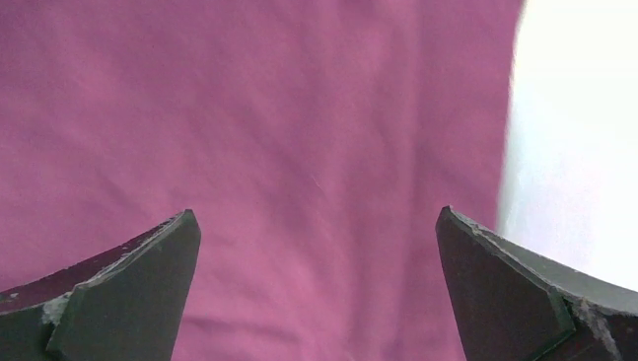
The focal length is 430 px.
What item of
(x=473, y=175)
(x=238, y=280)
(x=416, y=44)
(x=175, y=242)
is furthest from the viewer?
(x=473, y=175)

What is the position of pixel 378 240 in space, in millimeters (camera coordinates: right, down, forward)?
(43, 43, 310)

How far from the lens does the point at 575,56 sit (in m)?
0.350

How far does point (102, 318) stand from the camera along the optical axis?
8.5cm

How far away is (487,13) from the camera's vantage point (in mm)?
334

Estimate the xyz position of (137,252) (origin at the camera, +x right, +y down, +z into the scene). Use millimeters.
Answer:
(-44, 17, 104)

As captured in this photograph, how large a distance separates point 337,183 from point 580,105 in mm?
220

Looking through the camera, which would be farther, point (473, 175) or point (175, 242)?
point (473, 175)

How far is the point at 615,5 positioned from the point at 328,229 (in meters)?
0.296

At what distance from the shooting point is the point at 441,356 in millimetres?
333

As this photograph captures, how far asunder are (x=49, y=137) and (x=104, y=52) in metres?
0.057

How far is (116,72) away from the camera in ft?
0.809

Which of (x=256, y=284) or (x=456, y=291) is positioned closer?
(x=456, y=291)

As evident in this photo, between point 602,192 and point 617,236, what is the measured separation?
0.036 meters

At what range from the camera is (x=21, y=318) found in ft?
0.208

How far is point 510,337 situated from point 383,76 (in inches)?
9.38

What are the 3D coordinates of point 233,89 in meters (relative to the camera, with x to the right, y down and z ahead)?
(-0.055, -0.058, 0.270)

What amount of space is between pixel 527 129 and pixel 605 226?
0.330 ft

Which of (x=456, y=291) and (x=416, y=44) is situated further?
(x=416, y=44)

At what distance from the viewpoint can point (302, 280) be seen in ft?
0.957

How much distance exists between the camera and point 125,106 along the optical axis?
24.9 cm

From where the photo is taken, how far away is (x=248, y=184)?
27.6 centimetres

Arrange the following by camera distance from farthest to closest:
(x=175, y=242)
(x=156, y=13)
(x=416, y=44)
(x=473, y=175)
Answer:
1. (x=473, y=175)
2. (x=416, y=44)
3. (x=156, y=13)
4. (x=175, y=242)
